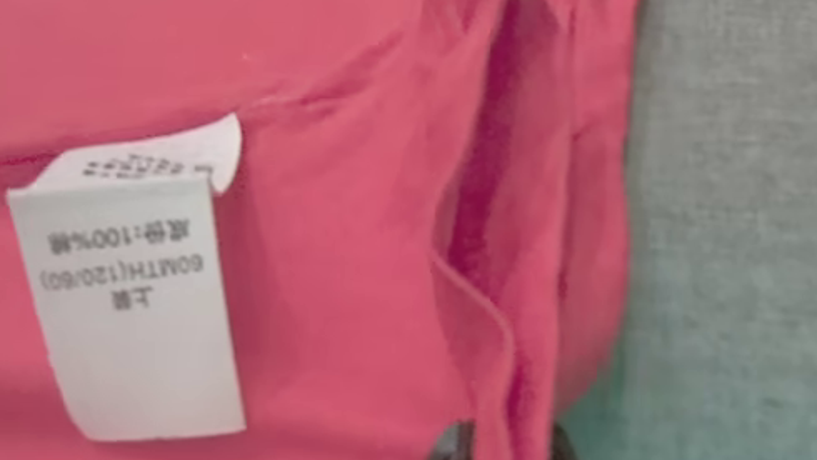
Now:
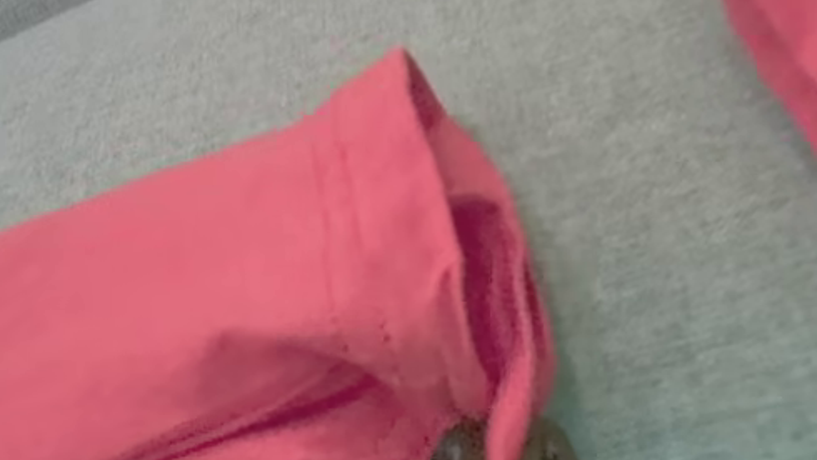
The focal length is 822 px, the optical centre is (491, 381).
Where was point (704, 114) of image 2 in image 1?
out of view
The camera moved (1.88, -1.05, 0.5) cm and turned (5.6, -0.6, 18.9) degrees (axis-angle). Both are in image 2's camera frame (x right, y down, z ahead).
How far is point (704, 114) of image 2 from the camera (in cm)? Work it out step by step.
Match in image 1: out of view, so can't triangulate
Depth ≈ 13.7 cm
